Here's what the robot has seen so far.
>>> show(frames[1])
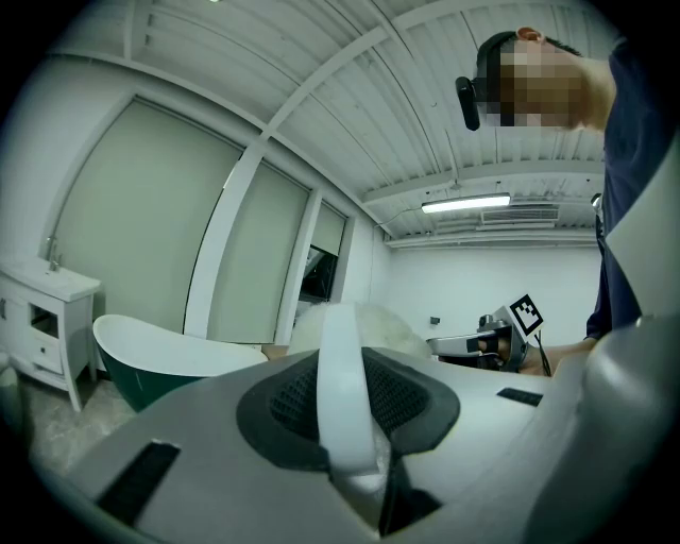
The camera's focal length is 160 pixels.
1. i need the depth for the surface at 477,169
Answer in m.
Looks like 1.31 m.
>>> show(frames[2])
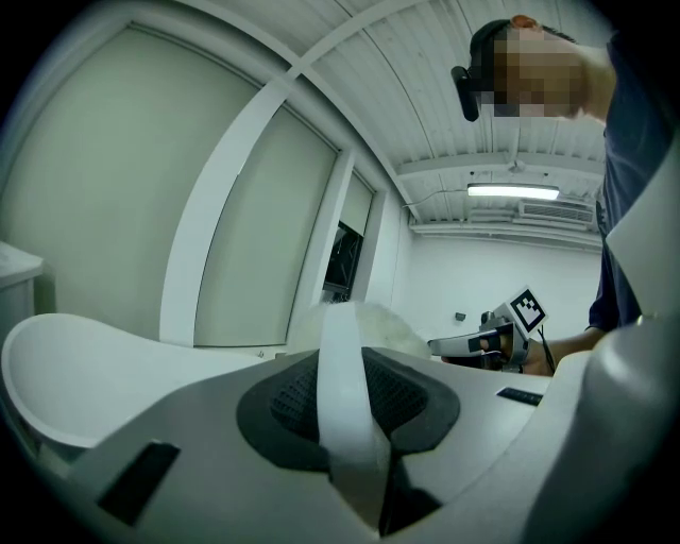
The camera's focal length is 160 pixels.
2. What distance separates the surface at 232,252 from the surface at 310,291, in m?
~0.67 m
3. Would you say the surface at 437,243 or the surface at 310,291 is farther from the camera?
The surface at 437,243 is the more distant one.
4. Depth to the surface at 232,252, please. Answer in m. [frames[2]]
Roughly 0.96 m from the viewpoint.
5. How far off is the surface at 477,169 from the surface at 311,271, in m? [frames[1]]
Somewhere around 2.64 m.
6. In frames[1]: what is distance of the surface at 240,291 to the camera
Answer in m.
1.49 m from the camera.
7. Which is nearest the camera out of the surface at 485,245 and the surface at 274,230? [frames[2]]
The closer one is the surface at 274,230.
